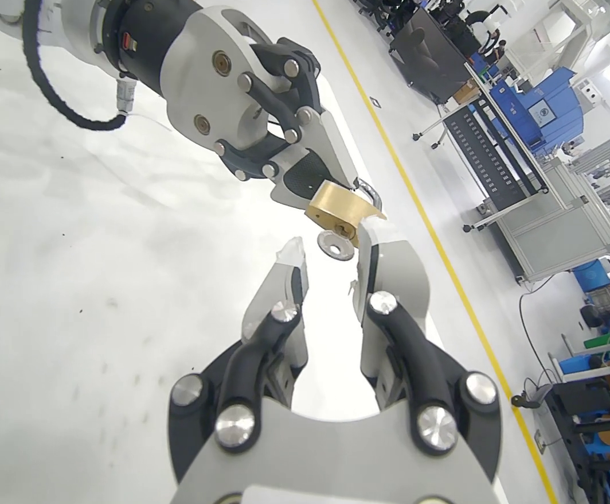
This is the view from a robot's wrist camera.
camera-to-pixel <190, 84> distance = 164 millimeters
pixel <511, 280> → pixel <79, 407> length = 3217 millimeters
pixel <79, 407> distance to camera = 194 millimeters
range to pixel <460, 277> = 1974 millimeters
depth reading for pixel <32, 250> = 215 millimeters
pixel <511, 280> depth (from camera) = 2525 millimeters
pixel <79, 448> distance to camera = 185 millimeters
